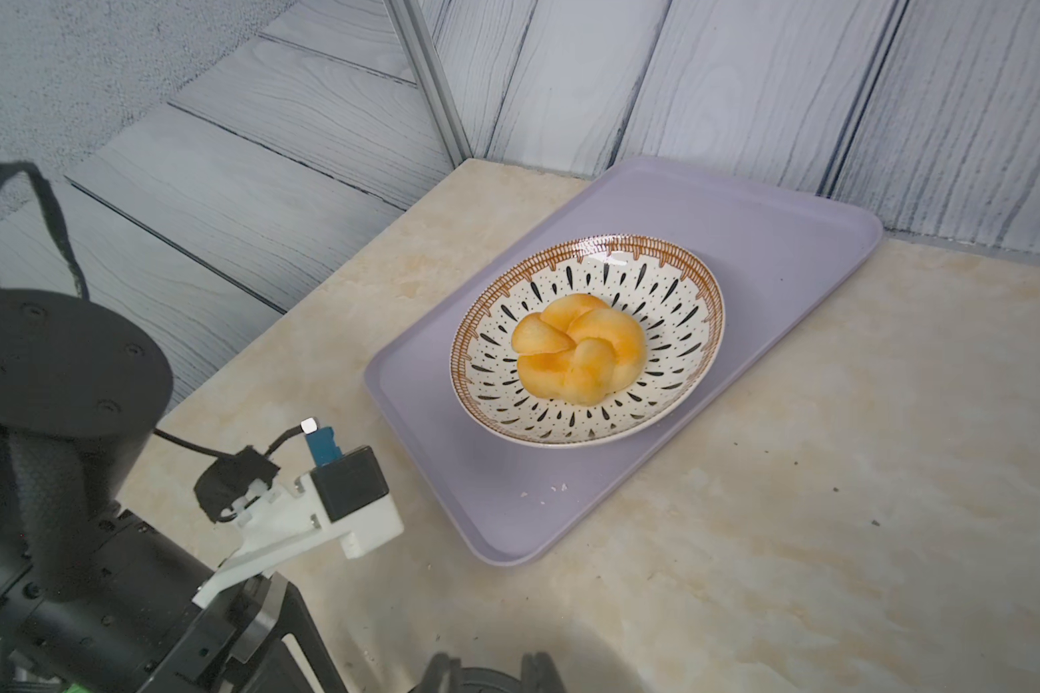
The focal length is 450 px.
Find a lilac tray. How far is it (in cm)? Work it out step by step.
Pixel: (778, 242)
Opposite edges: (427, 480), (772, 187)
Size in pixels = √((772 - 427)² + (480 - 187)²) = 453 px
Actual size ≈ 36.4 cm
Distance = focal length × actual size / size in pixels = 450 × 36.4 / 453 = 36.2 cm
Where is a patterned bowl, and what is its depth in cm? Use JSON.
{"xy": [640, 273], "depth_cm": 35.9}
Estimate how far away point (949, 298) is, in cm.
28.4
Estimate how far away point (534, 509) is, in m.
0.30
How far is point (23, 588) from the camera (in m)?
0.15
